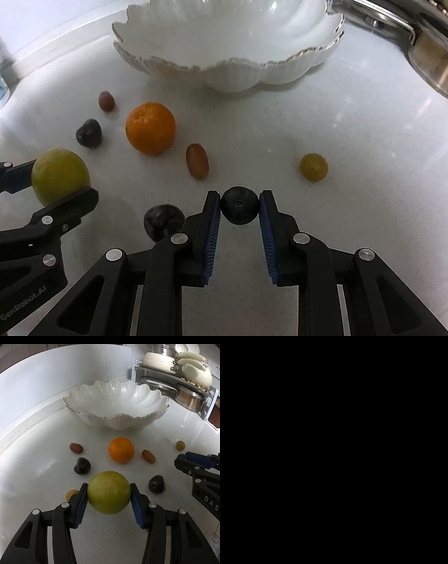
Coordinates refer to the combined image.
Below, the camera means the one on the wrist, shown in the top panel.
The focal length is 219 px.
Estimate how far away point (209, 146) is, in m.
0.19
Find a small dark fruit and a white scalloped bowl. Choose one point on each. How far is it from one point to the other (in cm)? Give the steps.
Small dark fruit: pixel (240, 206), depth ≈ 11.3 cm
White scalloped bowl: pixel (233, 72), depth ≈ 15.7 cm
Offset in the image plane ≈ 8.5 cm
Depth offset = 15.7 − 11.3 = 4.4 cm
Distance = √(offset in the image plane² + depth offset²) = √(8.5² + 4.4²) = 9.6 cm
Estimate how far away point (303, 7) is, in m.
0.28
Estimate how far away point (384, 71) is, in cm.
27.0
